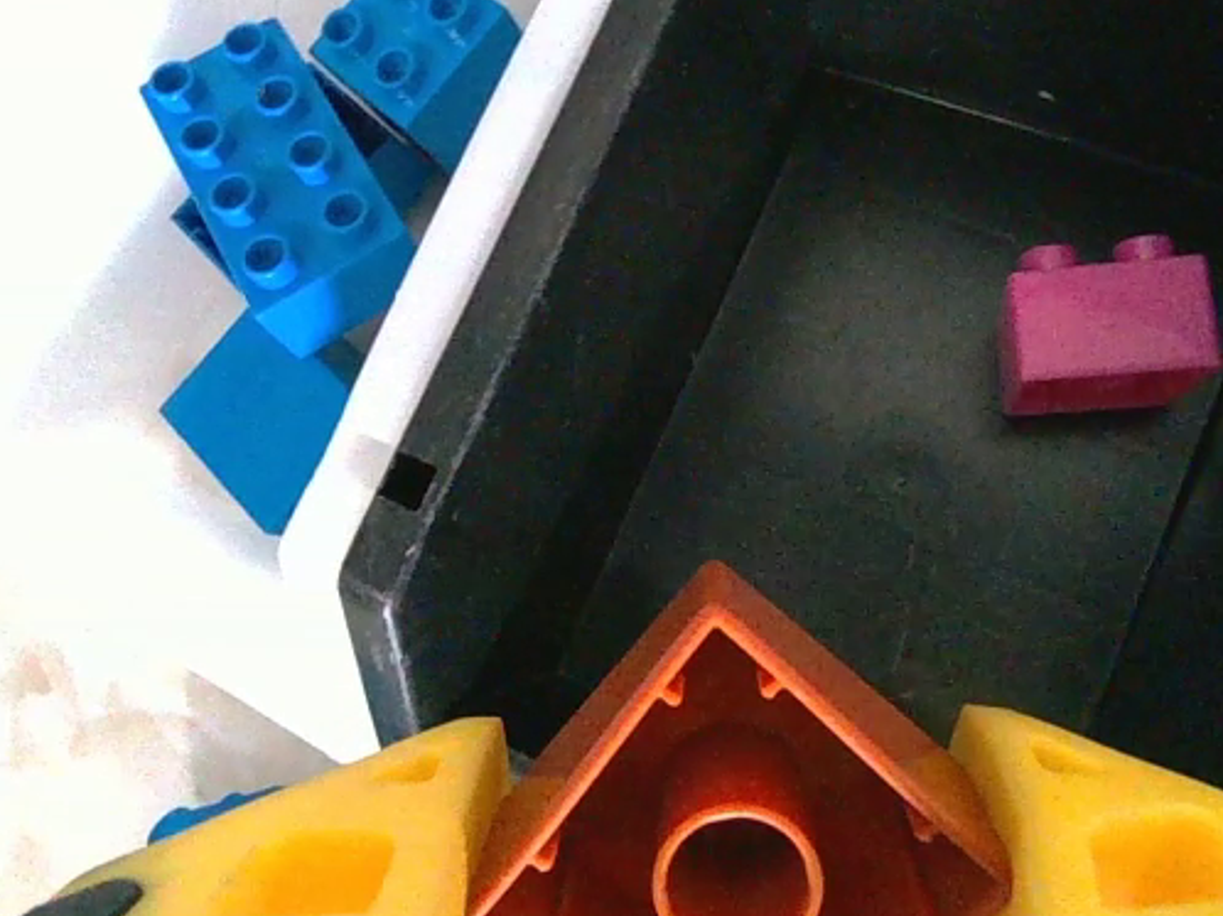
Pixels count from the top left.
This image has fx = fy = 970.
width of the blue brick @ (313, 241)? Round it.
=> 0.03 m.
How far into the scene is the pink brick @ (1116, 335), counting from the camera? Round it.
=> 0.16 m.
Would the pink brick @ (1116, 335) make it through a 0.02 m-wide passage? (Y/N)
=> N.
How long is the blue brick @ (313, 241)? Round it.
=> 0.06 m.
Based on this photo, what's the distance between the blue brick @ (313, 241) and the orange-brown lego @ (728, 723)? Round it.
=> 0.13 m.
